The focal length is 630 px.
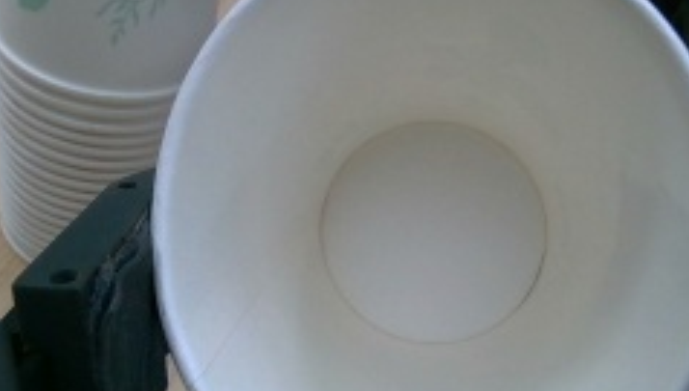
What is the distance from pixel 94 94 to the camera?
0.185 meters

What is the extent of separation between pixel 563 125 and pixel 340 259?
0.055 metres

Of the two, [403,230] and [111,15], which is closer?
[403,230]

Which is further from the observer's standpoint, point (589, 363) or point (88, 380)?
point (589, 363)

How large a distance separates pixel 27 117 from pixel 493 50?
15.5 cm

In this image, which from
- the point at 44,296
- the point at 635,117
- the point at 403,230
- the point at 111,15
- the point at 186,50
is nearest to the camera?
the point at 44,296

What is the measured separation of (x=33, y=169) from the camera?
0.690ft

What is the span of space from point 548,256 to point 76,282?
88 millimetres

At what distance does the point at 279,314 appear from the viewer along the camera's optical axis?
10.3 cm

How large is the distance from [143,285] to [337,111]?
0.050 m

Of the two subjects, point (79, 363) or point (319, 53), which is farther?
point (319, 53)

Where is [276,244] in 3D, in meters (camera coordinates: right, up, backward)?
(-0.012, -0.009, -0.113)

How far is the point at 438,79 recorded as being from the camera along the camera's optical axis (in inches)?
4.51

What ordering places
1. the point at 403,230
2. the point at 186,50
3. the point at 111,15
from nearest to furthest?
the point at 403,230
the point at 111,15
the point at 186,50

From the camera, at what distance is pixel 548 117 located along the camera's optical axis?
0.106 metres

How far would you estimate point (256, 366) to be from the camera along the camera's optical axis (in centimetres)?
9.0

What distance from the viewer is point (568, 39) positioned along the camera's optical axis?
9.1 cm

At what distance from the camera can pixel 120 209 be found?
0.086 m

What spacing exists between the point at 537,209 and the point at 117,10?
0.122 meters

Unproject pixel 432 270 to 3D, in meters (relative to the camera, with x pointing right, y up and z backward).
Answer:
(0.018, -0.016, -0.132)

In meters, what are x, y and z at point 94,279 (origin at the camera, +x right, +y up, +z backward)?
(-0.028, -0.010, -0.071)

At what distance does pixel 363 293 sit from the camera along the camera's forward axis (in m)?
0.135

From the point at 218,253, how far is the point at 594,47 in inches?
2.42
